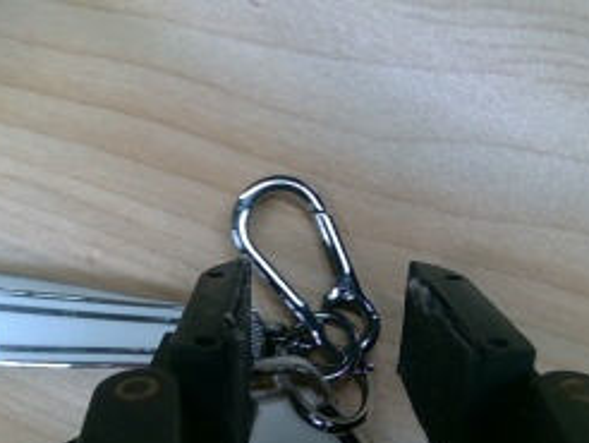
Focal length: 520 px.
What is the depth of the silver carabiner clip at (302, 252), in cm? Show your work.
Actual size ≈ 4.6 cm
Endpoints: (250, 187), (374, 342)
Size in pixels = sqrt((374 - 250)^2 + (342 - 187)^2) = 198 px
Distance = focal length * actual size / size in pixels = 520 * 4.6 / 198 = 12.1 cm
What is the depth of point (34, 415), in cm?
12.7
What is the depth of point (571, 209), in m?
0.12
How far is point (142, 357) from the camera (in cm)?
11.3
